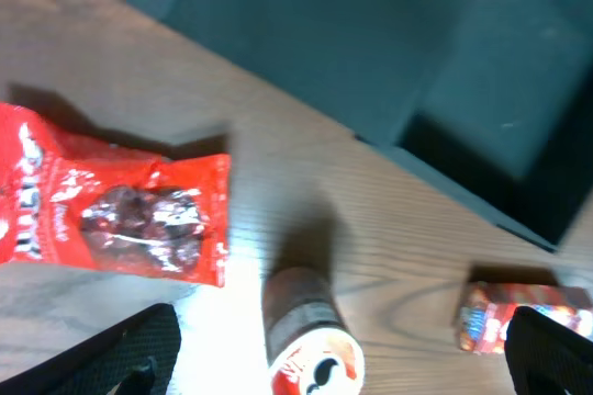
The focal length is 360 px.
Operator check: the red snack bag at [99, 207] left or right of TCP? left
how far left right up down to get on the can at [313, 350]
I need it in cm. 1.8 left, 13.9 down
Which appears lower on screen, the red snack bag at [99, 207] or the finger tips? the finger tips
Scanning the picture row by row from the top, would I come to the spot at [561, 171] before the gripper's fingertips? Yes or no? yes
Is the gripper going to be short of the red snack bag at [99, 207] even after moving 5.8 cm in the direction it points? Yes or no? yes
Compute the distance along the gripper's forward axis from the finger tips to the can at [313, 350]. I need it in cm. 11.0
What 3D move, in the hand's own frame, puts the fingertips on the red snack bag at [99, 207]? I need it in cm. 15.8 left, 3.7 down, 13.5 forward
